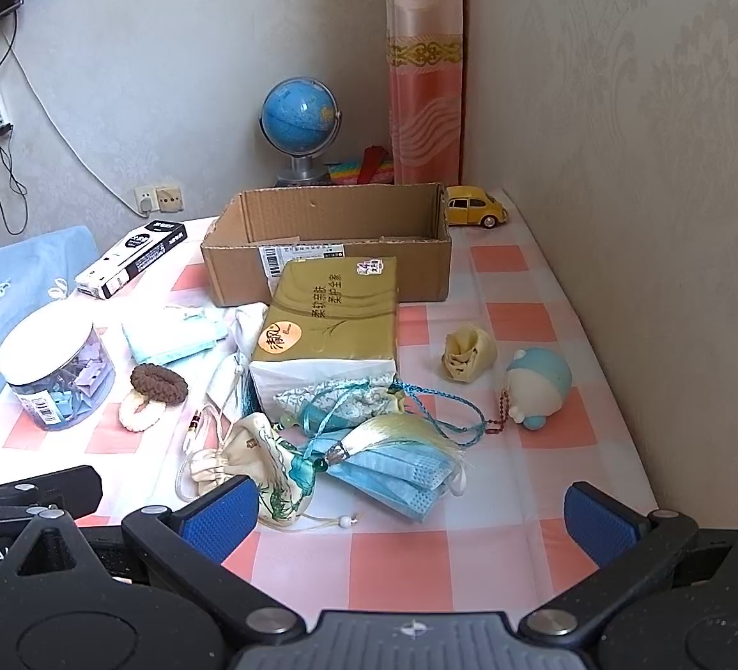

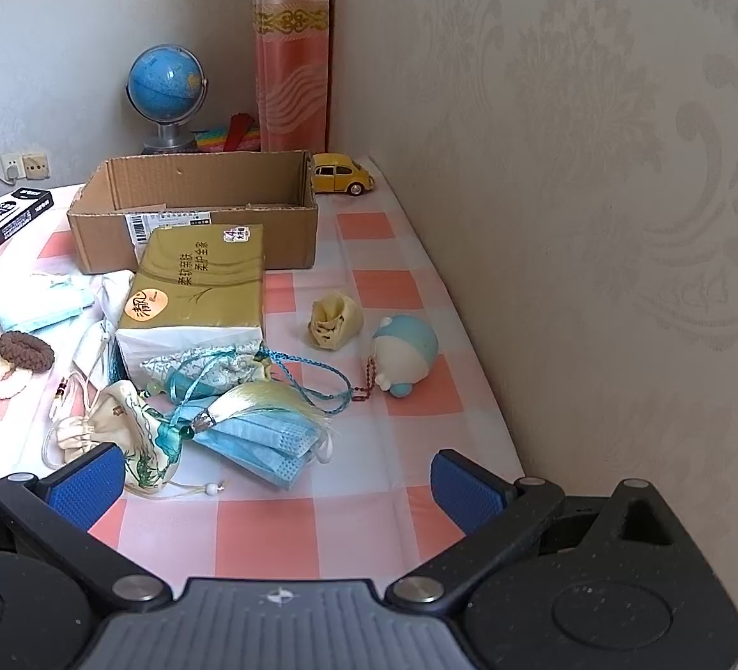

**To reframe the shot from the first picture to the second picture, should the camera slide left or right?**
right

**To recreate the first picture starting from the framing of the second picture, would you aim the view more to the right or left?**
left

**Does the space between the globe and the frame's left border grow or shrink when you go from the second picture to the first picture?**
grow

